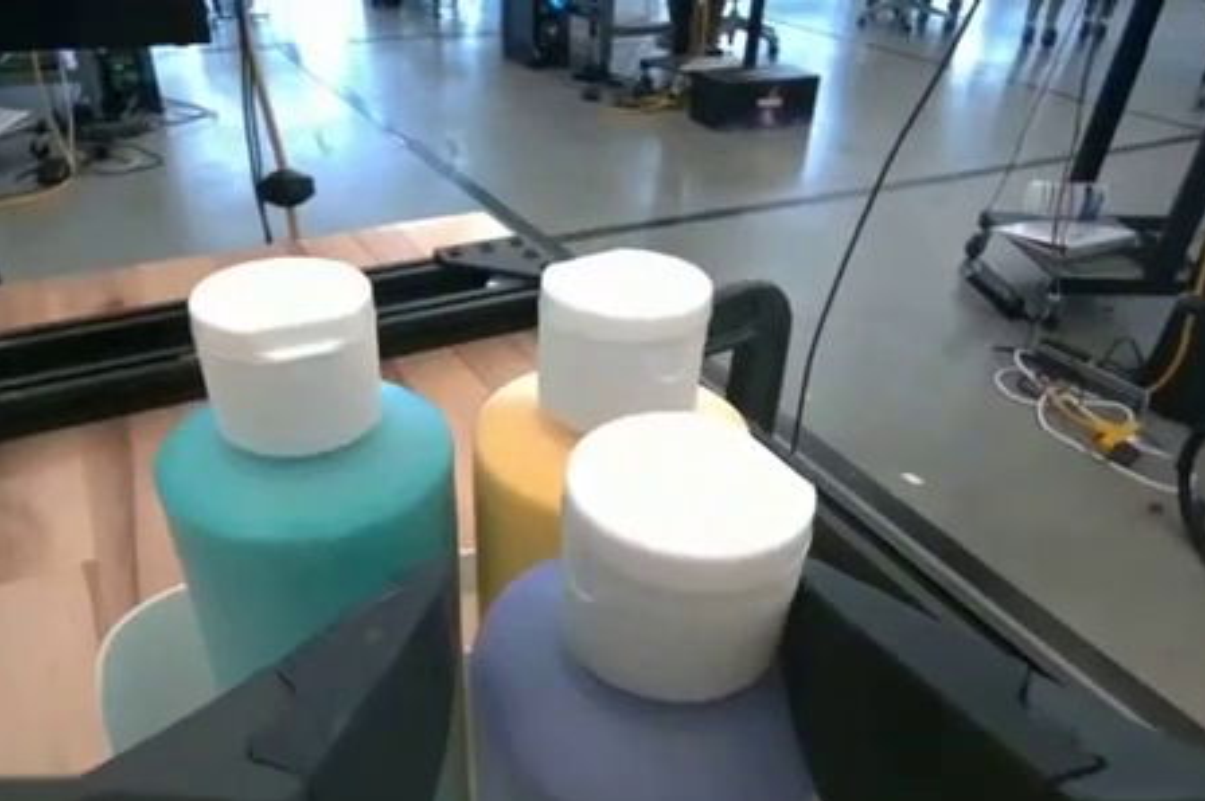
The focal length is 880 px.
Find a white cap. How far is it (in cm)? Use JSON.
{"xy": [281, 310], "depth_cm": 12.9}
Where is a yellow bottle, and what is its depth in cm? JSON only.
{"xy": [622, 313], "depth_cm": 13.5}
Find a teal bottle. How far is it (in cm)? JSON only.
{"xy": [305, 466], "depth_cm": 13.6}
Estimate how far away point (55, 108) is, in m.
3.639
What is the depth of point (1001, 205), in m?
3.124
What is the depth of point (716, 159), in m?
3.630
